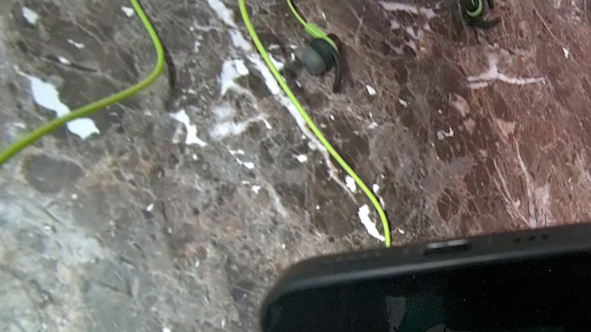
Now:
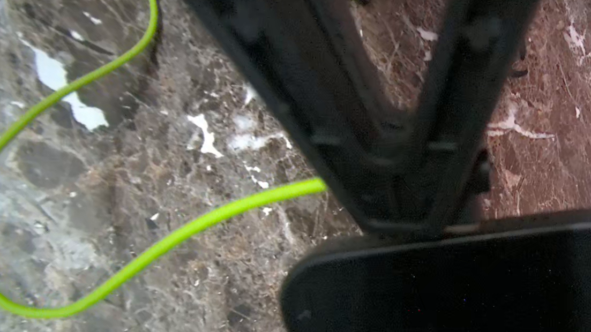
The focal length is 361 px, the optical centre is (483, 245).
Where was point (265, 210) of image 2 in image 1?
[254, 188]
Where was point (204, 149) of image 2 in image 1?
[188, 141]
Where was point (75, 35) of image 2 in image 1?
[63, 60]
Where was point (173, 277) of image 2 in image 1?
[174, 261]
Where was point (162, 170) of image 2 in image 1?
[151, 164]
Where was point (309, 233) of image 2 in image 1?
[301, 205]
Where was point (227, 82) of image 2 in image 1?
[202, 79]
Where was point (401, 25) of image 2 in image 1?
[362, 2]
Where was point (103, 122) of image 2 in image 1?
[94, 130]
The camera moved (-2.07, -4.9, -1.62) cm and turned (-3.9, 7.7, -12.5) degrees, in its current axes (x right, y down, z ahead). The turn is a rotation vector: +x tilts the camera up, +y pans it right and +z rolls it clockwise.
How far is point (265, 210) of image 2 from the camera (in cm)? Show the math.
Match in image 1: (254, 188)
Lens distortion: small
With the camera's turn undone = (254, 188) rotated by (3.9, -7.7, 12.5) degrees = (198, 95)
Parallax in y = 95 - 210 = -115 px
Pixels from centre = 95 - 245 = -150 px
Depth = (focal length * move down - pixels from centre * move ahead) / parallax = (361 * (-4.9) - (-150) * (-1.62)) / (-115) = (-1768.9 - 243) / (-115) = -2011.9 / (-115) = 17.5 cm
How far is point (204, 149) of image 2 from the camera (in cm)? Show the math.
Match in image 1: (188, 141)
Lens distortion: small
With the camera's turn undone = (188, 141) rotated by (3.9, -7.7, 12.5) degrees = (125, 20)
Parallax in y = 20 - 149 = -129 px
Pixels from centre = 20 - 245 = -225 px
Depth = (focal length * move down - pixels from centre * move ahead) / parallax = (361 * (-4.9) - (-225) * (-1.62)) / (-129) = (-1768.9 - 364.5) / (-129) = -2133.4 / (-129) = 16.5 cm
